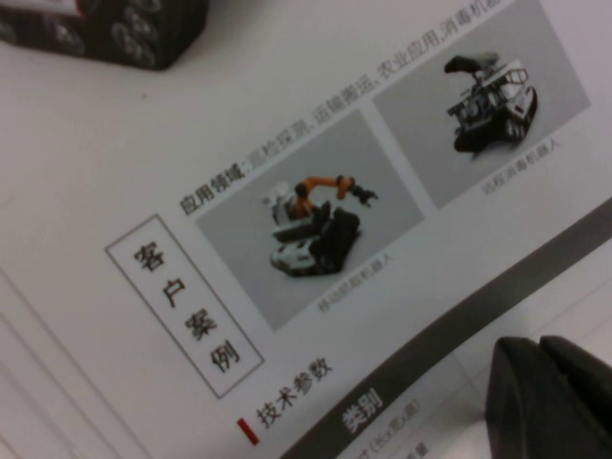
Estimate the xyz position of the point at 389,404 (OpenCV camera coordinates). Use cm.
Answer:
(1.8, 3.6, 12.3)

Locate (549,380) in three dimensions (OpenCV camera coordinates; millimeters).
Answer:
(39, 23, 92)

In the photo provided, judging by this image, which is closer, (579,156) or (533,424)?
(533,424)

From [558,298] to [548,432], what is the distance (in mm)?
61

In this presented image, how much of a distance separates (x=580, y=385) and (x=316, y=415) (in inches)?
2.03

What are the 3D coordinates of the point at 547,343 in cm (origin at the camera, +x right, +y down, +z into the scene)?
(4.5, 2.0, 10.8)

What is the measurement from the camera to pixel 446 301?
125 mm

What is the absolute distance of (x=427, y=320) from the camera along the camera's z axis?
0.124m

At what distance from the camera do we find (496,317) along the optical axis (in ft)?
0.422

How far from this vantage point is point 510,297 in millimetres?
129

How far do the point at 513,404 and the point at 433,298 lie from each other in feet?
0.107

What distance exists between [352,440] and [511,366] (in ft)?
0.129

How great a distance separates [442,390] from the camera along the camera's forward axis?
0.126 m

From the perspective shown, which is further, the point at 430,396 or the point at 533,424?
the point at 430,396

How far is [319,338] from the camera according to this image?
0.120 m

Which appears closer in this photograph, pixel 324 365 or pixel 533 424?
pixel 533 424

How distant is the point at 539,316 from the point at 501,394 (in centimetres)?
3.3

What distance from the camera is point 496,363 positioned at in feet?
0.362

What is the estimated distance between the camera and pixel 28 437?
4.22 inches

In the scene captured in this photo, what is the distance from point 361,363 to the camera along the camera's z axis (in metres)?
0.121

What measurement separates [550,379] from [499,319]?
0.037m
